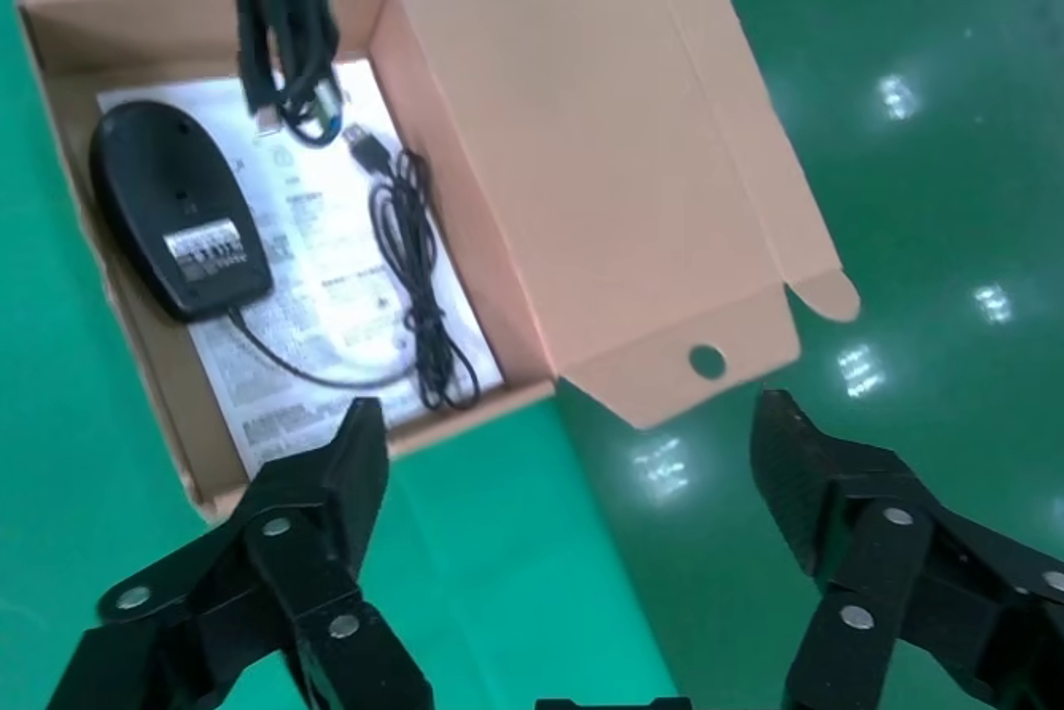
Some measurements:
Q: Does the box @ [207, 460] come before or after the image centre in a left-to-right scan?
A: before
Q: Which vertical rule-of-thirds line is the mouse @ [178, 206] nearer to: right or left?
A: left
